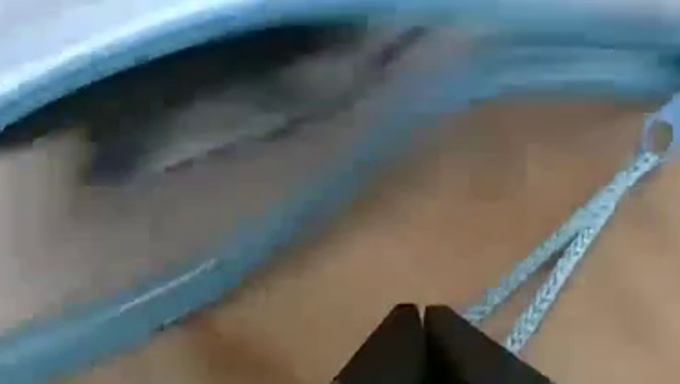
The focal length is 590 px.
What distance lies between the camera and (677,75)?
119 mm

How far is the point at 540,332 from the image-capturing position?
10.1 centimetres

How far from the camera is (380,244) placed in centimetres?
12.4

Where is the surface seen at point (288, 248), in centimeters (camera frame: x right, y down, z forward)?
(-1.1, 1.3, 13.2)

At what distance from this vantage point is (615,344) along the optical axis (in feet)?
0.310

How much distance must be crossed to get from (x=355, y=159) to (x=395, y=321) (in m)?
0.053

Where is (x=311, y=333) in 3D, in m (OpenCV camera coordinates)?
(-0.006, 0.029, 0.118)

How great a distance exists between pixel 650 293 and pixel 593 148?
33 millimetres

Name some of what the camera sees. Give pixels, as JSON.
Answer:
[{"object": "thin blue zipper cord", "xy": [573, 246]}]

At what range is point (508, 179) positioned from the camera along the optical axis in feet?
0.395

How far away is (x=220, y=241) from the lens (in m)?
0.140

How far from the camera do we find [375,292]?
0.118m

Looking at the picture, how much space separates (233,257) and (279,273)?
0.043ft

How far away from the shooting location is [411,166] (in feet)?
0.431

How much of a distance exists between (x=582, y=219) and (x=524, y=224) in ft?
0.036
